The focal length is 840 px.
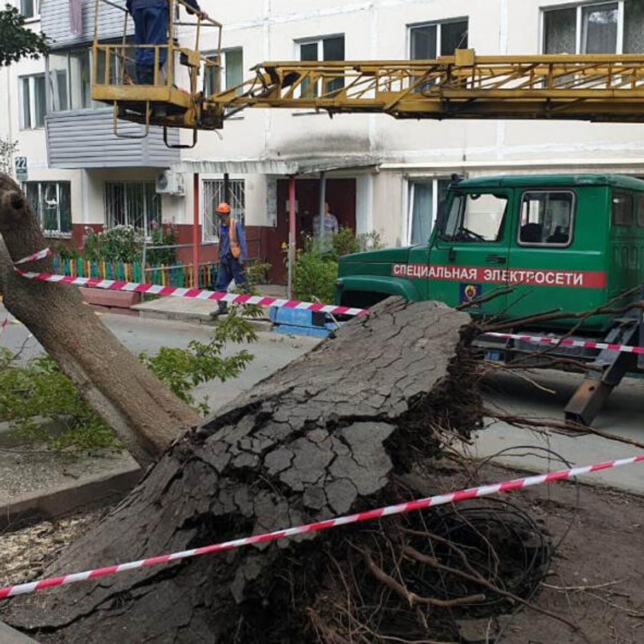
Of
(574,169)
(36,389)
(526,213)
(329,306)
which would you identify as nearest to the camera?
(36,389)

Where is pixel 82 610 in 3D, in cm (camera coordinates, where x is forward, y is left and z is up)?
(359, 102, -123)

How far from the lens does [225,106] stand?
1031 centimetres

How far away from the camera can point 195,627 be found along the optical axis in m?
3.27

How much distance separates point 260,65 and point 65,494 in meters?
6.13

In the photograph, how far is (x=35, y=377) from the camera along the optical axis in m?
6.22

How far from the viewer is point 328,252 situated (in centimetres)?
1597

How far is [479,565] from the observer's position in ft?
13.1

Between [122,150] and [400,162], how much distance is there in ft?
23.5

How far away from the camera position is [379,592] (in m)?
3.46

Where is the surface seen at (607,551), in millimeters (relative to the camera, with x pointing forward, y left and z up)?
(4562, -1549, -1246)

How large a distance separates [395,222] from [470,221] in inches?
277

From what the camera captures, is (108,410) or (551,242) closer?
(108,410)

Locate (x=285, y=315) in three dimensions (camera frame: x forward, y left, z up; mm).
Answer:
(13656, 601, 102)

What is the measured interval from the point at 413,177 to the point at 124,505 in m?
12.9

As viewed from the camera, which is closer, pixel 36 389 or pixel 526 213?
pixel 36 389

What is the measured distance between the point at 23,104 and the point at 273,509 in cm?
2310

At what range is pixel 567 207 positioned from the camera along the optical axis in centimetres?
876

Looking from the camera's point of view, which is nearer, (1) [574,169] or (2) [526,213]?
(2) [526,213]

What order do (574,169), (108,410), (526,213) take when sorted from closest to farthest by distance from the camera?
(108,410) → (526,213) → (574,169)

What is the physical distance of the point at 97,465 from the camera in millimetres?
5711

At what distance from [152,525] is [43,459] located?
248 cm

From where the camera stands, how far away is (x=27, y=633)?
11.8 ft
